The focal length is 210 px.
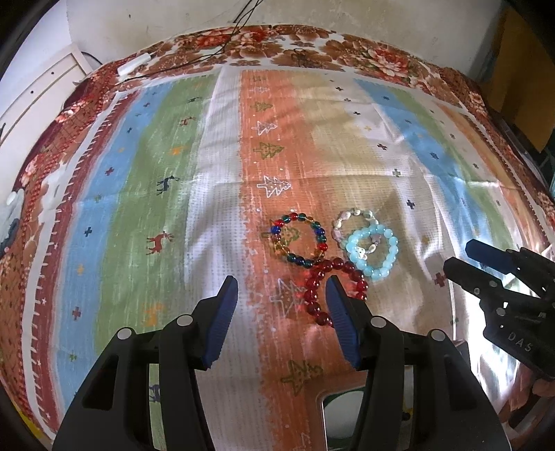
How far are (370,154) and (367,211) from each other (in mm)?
117

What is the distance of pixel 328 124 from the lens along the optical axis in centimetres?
33.7

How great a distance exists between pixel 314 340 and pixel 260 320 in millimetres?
54

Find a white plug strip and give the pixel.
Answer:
(134,64)

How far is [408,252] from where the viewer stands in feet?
0.751

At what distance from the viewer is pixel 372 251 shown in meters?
0.227

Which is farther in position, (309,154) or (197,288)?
(309,154)

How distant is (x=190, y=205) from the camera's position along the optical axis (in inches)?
9.39

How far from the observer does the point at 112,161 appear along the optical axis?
27.2 centimetres

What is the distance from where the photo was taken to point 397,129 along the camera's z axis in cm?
35.8

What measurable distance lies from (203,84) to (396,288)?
0.555 meters

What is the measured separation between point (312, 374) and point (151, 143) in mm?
399

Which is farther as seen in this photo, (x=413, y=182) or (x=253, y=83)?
(x=253, y=83)

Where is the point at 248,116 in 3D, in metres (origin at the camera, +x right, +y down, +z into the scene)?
(-0.058, -0.200, 0.338)

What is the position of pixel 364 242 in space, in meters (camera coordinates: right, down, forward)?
(0.095, 0.015, 0.233)

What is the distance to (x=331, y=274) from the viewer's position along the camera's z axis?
21.4 centimetres

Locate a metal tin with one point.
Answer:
(325, 415)

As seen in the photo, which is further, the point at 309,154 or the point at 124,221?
the point at 309,154

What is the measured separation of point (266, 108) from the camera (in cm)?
35.2

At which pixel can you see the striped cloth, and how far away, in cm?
[139, 215], 22.7 cm
